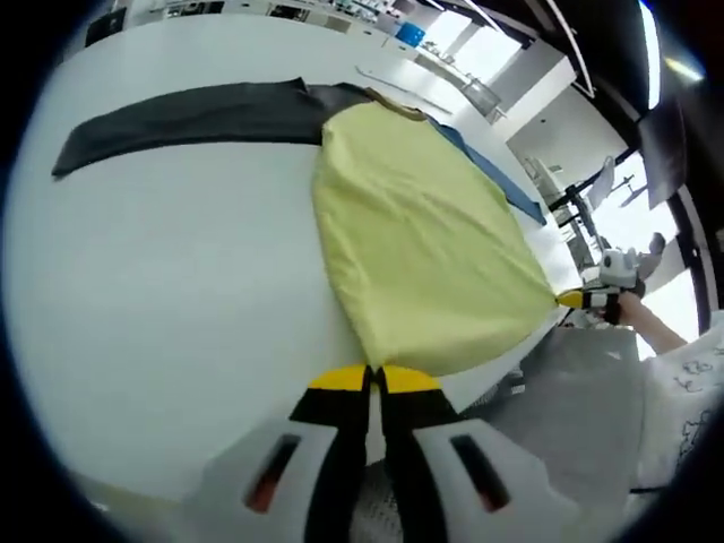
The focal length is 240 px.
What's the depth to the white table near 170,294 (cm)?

10.0

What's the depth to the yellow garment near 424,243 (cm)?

21.8

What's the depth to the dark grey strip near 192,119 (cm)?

15.0

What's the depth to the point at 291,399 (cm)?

11.2

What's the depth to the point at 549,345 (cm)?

27.1

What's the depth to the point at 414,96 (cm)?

46.5

